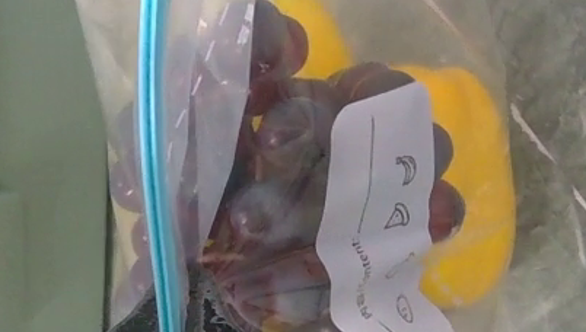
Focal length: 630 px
I'd like to know which is nearer the camera: point (405, 306) or point (79, 240). Answer: Pretty sure it's point (405, 306).
How far is point (79, 240) to point (435, 147)? (in cm) Answer: They're about 27.0 cm apart.
Tell me how far into the scene point (435, 147) sits, measured from the camera. (in cm) Answer: I'd say 18.2 cm.
Point (76, 92) — depth? (in cm) Answer: Maybe 36.4 cm.
For the log: distance between point (405, 306) and point (287, 325)? (in cm) Answer: They're about 3.7 cm apart.
Distance from point (468, 190) to point (245, 271)? (in cm) Answer: Somewhere around 8.7 cm.
What's the depth to point (468, 190)? (in cm) Answer: Point (468, 190) sits about 21.1 cm away.
